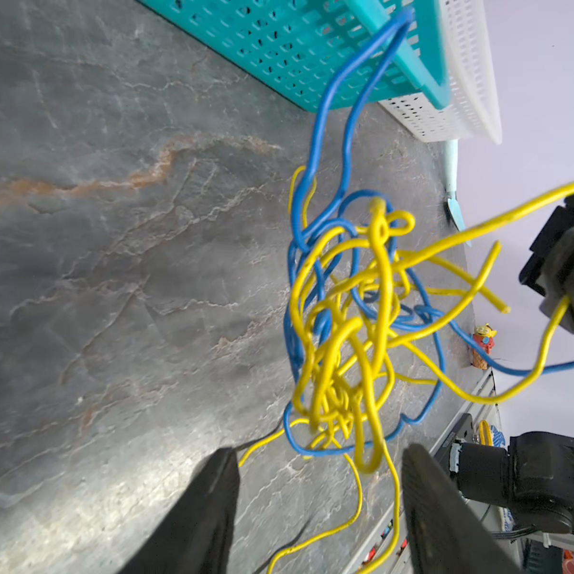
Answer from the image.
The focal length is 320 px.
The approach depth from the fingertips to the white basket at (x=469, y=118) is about thirty-six centimetres.
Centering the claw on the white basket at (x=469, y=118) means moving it nineteen centimetres right and eight centimetres up.
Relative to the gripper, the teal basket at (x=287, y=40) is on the left.
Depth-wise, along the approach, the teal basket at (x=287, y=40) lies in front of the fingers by sixteen centimetres.
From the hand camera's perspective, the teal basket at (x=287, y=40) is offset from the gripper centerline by twelve centimetres up.
